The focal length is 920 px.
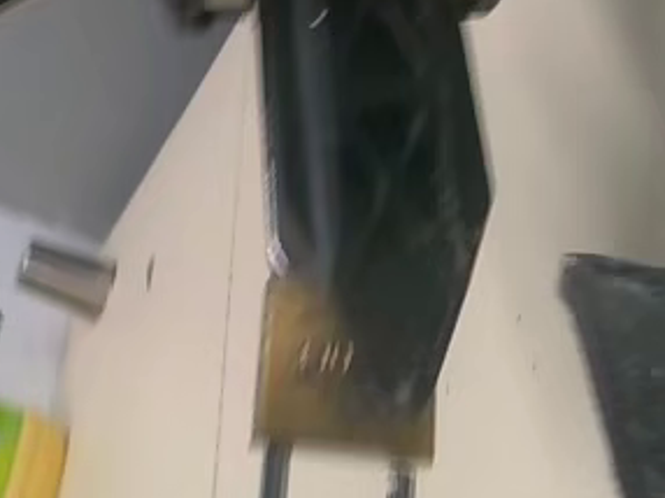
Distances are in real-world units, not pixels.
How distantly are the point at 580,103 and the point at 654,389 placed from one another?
17.8cm

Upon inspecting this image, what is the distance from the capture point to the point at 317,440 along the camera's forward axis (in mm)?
118

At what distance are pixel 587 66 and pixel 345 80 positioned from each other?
158 millimetres

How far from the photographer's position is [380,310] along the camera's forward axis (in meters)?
0.118

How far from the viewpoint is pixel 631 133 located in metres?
0.234

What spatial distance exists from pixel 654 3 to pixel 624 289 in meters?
0.169

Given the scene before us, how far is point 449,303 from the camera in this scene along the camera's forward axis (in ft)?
0.393

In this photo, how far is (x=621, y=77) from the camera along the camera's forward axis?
24.3 centimetres

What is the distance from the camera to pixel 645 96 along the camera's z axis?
23.4cm

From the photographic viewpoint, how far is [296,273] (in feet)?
0.387

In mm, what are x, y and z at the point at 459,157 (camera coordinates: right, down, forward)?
(16, -12, 120)

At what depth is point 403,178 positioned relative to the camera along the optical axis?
118 mm

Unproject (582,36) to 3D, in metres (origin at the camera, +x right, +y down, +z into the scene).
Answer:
(0.069, -0.060, 0.264)

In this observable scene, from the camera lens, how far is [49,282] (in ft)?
2.471

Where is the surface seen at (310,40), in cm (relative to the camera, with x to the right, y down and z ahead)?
(-0.3, -2.7, 12.0)
